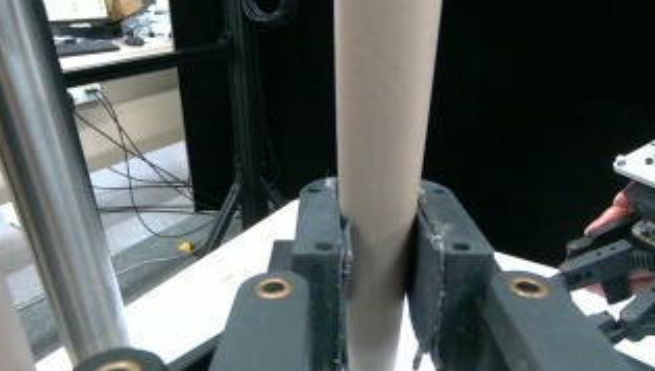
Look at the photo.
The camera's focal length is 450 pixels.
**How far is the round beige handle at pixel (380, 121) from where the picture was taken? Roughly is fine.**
About 8 centimeters

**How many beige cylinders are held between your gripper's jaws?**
You're holding one beige cylinder.

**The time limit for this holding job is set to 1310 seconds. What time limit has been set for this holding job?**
1310 seconds

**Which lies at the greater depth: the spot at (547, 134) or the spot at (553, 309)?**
The spot at (547, 134)

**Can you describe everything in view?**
A dark two-jawed gripper holds an upright beige cylinder over a white surface, with a shiny metal pole on the left. Behind it are a black backdrop, a black stand and some loose cables on the floor, with part of a desk at the upper left. On the right edge, part of another mechanical device is visible with someone's fingers near it.

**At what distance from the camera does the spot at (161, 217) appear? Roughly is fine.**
About 195 centimeters

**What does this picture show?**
Your dark gripper is closed around an upright beige cylinder, above a white surface and in front of a black backdrop.

